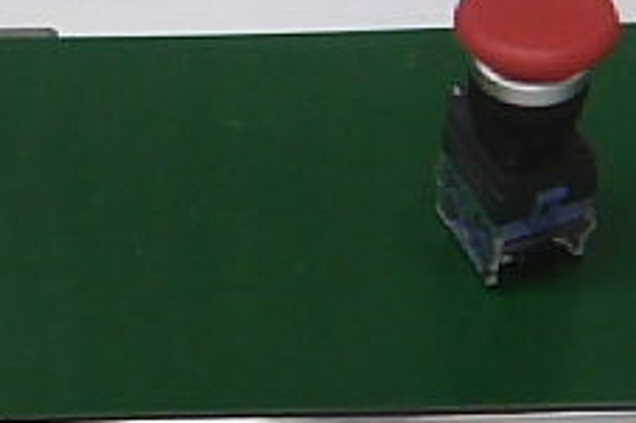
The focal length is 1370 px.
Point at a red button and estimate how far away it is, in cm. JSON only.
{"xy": [536, 23], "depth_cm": 31.6}
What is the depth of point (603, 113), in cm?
41.0
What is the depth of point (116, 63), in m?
0.431
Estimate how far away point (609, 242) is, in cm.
37.6
